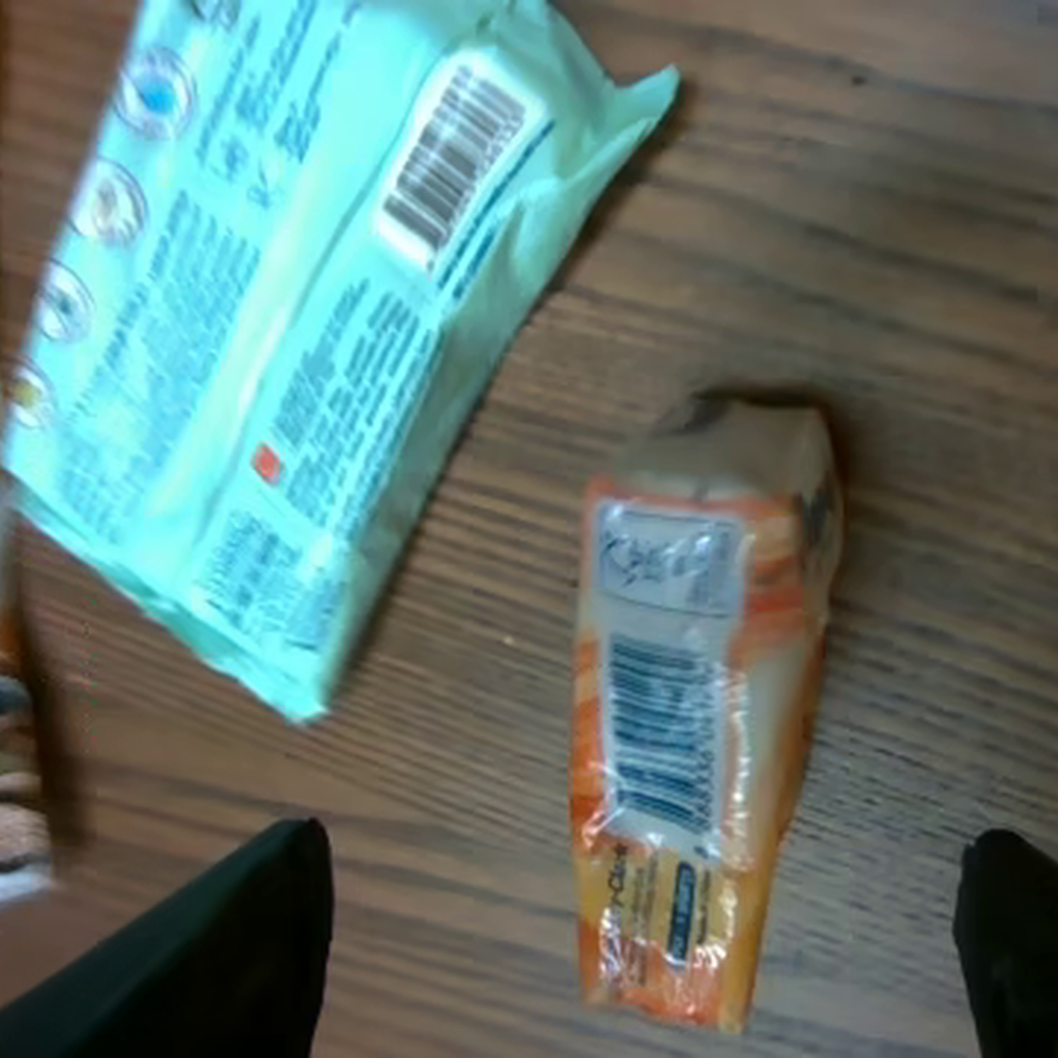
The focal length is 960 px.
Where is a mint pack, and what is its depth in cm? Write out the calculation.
Position in the image: (283, 354)
Opposite edges: (86, 167), (481, 394)
Size in pixels = √((481 − 86)² + (394 − 167)²) = 456 px
Physical size ≈ 7.0 cm
Distance from the camera = focal length × physical size / size in pixels = 960 × 7.0 / 456 = 14.7 cm
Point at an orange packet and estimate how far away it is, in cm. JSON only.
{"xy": [706, 706], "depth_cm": 10.9}
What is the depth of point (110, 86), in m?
0.171
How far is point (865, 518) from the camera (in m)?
0.153
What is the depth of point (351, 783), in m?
0.200
